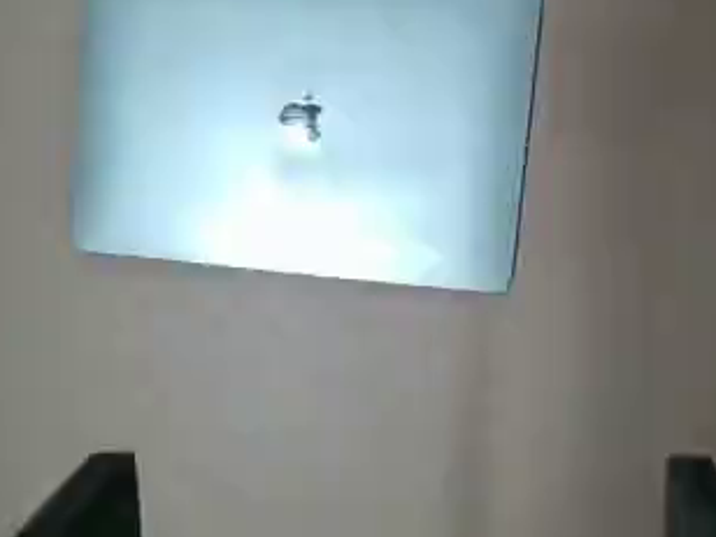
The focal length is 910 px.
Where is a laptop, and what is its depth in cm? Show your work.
Location: (294, 112)
Edges: (82, 91), (526, 138)
Size in pixels = sqrt((526 - 82)^2 + (138 - 91)^2) = 446 px
True size: about 30.3 cm
Distance = focal length * true size / size in pixels = 910 * 30.3 / 446 = 61.8 cm
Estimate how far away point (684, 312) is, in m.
0.627
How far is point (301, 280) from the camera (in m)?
0.627
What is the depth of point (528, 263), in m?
0.624
